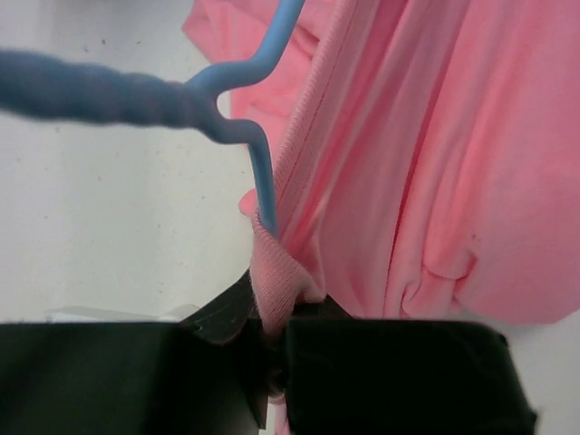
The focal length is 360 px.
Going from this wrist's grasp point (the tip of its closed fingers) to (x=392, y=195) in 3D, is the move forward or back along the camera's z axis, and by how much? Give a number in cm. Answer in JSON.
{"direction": "forward", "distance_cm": 3.0}

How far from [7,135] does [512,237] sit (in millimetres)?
515

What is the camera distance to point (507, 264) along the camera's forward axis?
16.5 cm

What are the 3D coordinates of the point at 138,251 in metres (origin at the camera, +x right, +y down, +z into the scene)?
(-0.144, 0.027, 0.328)

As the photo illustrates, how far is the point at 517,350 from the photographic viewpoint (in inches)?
7.83

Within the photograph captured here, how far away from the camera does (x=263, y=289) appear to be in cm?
8.8

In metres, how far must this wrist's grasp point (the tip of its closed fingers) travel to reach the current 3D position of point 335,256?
0.04

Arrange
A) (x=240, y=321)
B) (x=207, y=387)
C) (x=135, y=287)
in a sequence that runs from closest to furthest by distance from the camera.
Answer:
1. (x=207, y=387)
2. (x=240, y=321)
3. (x=135, y=287)

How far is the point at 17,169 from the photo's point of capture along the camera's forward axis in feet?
1.34

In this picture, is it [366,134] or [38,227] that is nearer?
[366,134]

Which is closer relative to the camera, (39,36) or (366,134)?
(366,134)

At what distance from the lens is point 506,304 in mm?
169

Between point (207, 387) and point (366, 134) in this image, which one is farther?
point (366, 134)

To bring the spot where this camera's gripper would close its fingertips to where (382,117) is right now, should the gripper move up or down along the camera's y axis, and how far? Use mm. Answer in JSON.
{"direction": "up", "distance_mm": 68}

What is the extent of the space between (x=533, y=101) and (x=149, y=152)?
0.28m

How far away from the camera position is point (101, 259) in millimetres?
352

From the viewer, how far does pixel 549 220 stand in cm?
16.0

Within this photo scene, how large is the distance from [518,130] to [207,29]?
0.742 ft

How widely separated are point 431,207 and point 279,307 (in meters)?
0.12

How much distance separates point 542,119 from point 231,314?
6.38 inches

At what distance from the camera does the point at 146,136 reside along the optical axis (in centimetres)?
31.4

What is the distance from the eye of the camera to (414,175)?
182 millimetres

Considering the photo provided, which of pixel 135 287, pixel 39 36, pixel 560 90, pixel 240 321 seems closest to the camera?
pixel 240 321

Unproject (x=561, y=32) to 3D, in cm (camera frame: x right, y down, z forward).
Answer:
(11.7, -8.2, 15.2)

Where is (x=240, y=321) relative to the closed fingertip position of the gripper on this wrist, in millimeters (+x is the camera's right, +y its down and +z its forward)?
(-6, 6, -70)

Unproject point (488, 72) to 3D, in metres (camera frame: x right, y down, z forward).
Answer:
(0.093, -0.072, 0.167)

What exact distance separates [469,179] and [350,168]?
5.8cm
